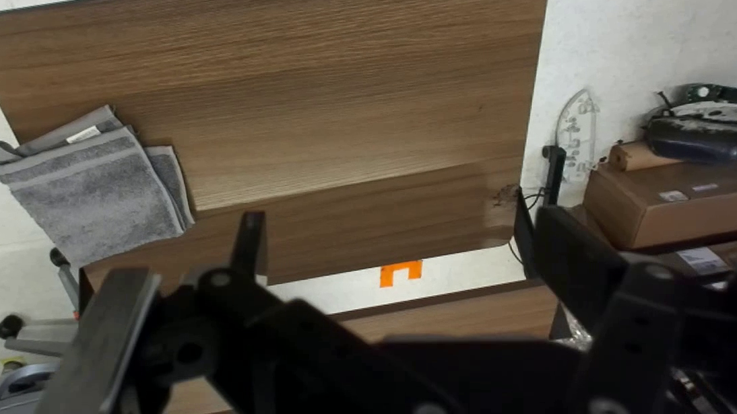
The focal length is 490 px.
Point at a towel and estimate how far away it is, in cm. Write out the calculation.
Location: (96, 192)
Edges: (26, 210), (176, 159)
Apparent size = √((176 − 26)² + (210 − 159)²) = 158 px
Real size ≈ 18.3 cm
Distance = focal length × real size / apparent size = 490 × 18.3 / 158 = 56.8 cm
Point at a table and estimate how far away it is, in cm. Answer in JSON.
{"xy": [306, 77], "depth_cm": 55.0}
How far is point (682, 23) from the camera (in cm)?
116.9
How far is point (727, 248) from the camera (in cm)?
126.4
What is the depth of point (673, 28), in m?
1.17
